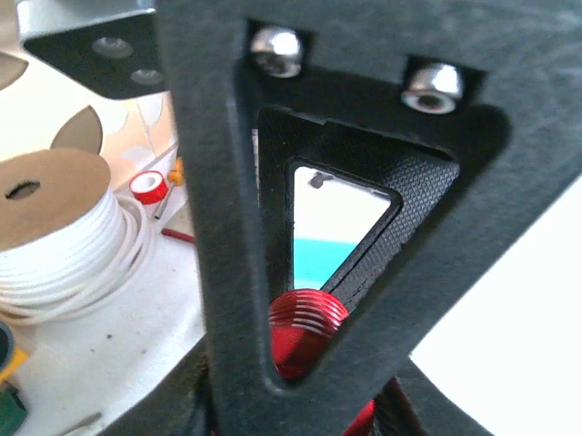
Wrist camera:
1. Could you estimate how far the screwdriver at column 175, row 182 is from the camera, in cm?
54.9 centimetres
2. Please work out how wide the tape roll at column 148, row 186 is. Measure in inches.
1.9 inches
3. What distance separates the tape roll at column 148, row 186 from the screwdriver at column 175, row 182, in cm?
4.0 centimetres
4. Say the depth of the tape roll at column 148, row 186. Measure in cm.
54.2 centimetres
